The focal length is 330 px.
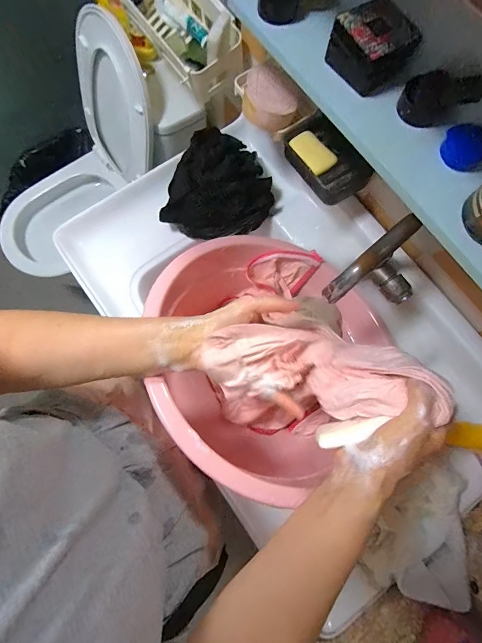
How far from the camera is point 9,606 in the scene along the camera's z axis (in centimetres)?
18.1

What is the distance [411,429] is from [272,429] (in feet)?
1.045

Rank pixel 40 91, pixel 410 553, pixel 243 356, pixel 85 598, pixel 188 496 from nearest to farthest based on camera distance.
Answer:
pixel 85 598
pixel 243 356
pixel 188 496
pixel 410 553
pixel 40 91

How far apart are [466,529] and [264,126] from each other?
0.706 meters

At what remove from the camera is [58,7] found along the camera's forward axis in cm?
87.7

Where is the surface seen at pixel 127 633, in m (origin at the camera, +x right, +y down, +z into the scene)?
(-0.077, 0.212, 0.222)

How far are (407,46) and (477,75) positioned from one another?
7.8cm

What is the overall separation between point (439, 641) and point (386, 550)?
103 millimetres

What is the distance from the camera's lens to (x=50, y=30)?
0.935 meters

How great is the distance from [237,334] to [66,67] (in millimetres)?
1208

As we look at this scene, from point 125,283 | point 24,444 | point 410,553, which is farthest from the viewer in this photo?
point 125,283

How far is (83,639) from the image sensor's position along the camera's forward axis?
7.73 inches

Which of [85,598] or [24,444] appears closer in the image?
[85,598]

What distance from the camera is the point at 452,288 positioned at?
536 mm

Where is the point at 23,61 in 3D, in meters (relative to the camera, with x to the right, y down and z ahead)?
(-0.666, -0.798, 1.002)

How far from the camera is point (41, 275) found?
1.063m

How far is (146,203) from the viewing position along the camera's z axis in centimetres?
62.3

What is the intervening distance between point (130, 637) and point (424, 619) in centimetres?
44.2

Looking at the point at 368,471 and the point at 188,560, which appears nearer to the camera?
the point at 368,471

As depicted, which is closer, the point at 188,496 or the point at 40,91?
the point at 188,496

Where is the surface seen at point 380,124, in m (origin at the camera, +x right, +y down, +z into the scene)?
(0.169, -0.238, 0.395)

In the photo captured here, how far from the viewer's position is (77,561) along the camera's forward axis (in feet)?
0.749

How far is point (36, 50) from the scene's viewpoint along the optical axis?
38.63 inches
